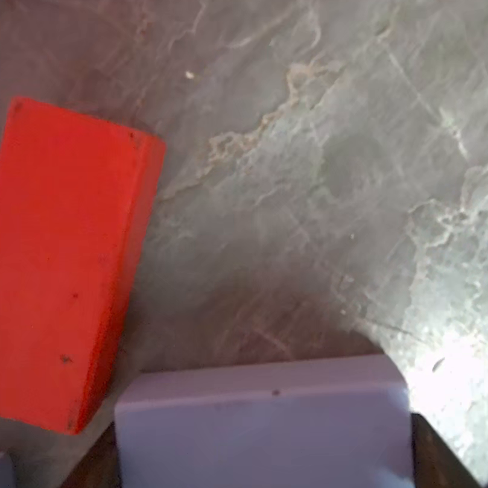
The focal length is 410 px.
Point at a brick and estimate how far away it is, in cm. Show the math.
Location: (76, 172)
Opposite edges: (17, 419), (90, 117)
Apparent span = √((90 - 17)² + (419 - 117)²) = 311 px
Real span ≈ 6.0 cm
Distance = focal length × real span / apparent span = 410 × 6.0 / 311 = 7.9 cm
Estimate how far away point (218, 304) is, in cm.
9.7
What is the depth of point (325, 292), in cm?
9.7
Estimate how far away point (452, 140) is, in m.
0.095
